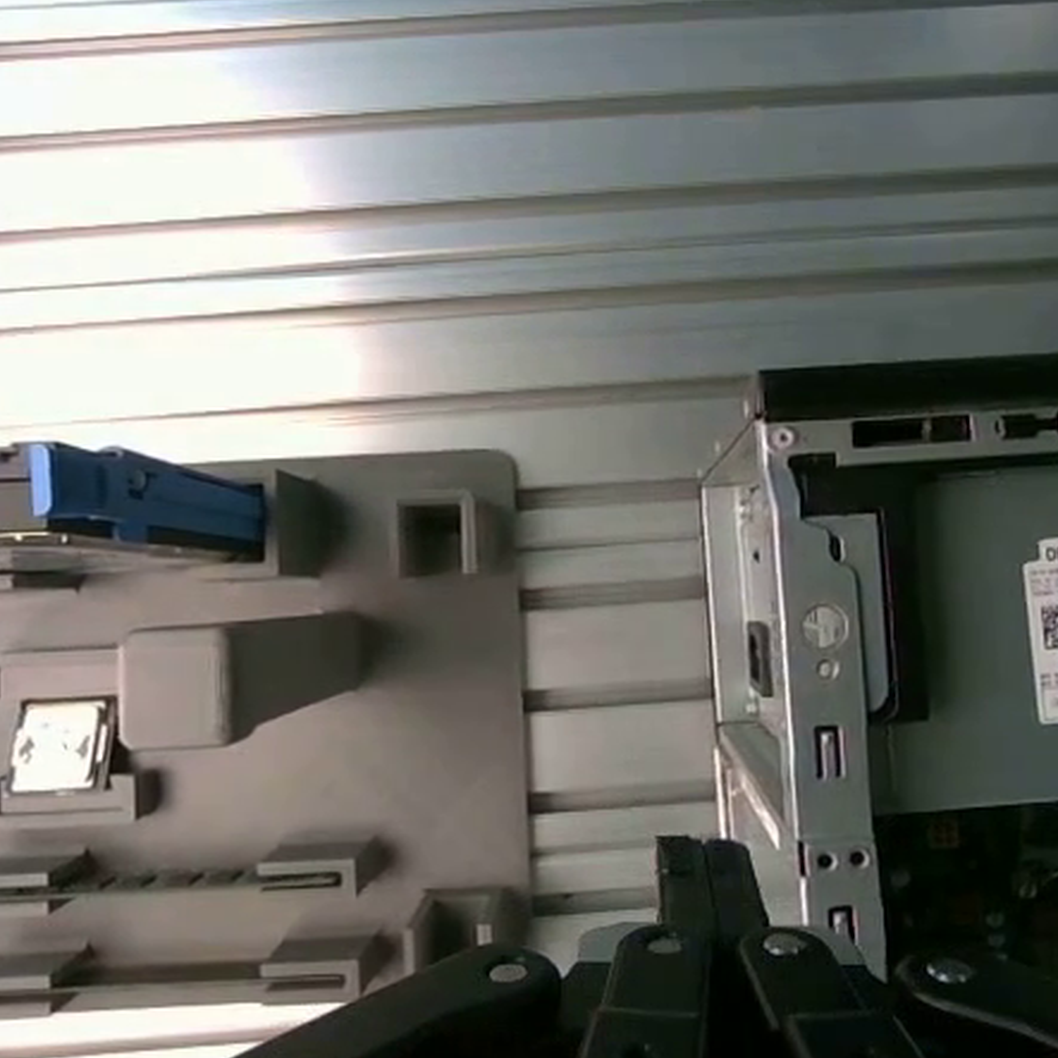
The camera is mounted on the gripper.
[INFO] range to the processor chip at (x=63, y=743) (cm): 35.2
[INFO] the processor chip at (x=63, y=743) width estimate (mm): 36
